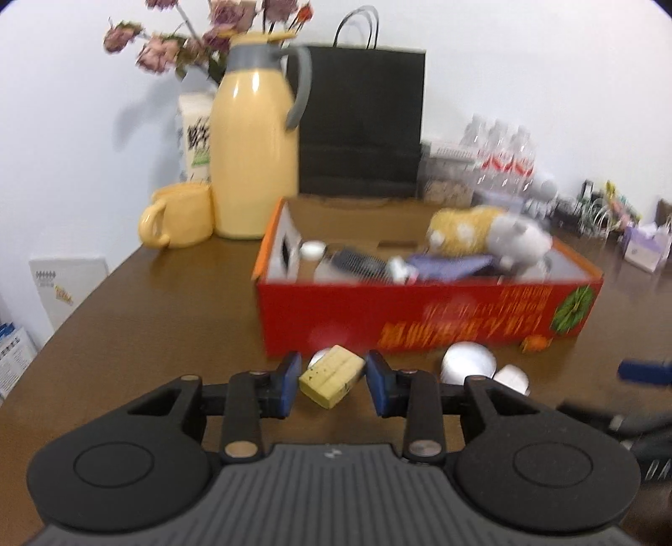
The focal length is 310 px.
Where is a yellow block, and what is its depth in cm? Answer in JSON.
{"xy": [330, 380], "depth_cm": 13.4}
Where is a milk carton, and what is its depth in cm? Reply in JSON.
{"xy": [194, 107], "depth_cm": 43.4}
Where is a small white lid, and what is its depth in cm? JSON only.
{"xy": [311, 251], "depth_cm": 39.3}
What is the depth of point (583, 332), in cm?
26.9
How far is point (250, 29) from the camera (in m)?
0.401
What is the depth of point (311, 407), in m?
0.197
